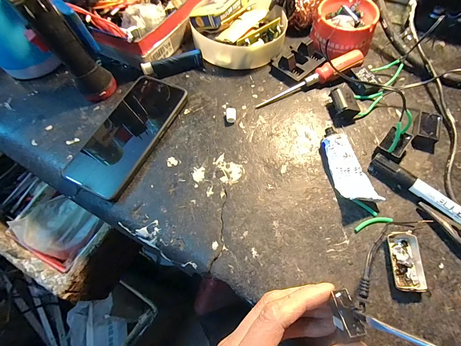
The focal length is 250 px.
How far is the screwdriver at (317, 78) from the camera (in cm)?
31.8
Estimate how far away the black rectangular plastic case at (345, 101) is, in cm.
30.1
